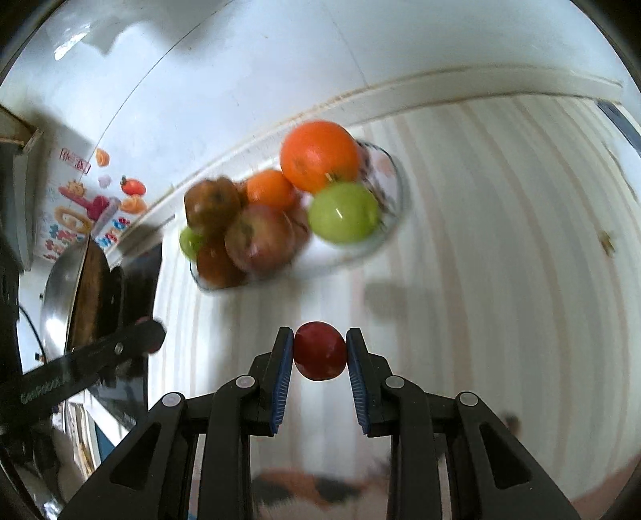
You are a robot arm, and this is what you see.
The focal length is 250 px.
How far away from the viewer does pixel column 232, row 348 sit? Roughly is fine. 26 cm
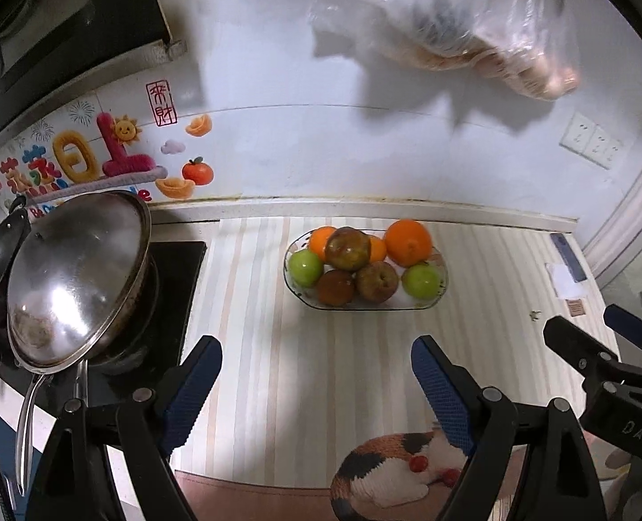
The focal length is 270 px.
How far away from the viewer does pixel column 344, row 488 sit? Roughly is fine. 27 cm
